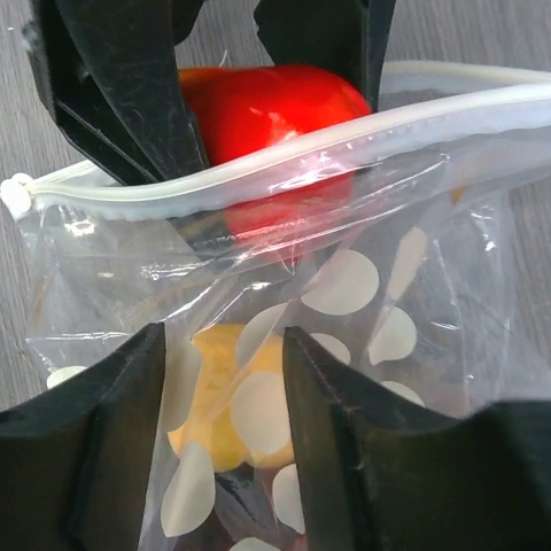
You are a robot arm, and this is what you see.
**If the red pepper located at (x=249, y=109) slides left in the image, does the sideways gap between it and the white zip strip located at (x=550, y=103) get smaller?**
no

**After a horizontal flip of the picture, which one should I tell a viewer is the leftmost, the red pepper located at (x=249, y=109) or the white zip strip located at (x=550, y=103)?**
the white zip strip

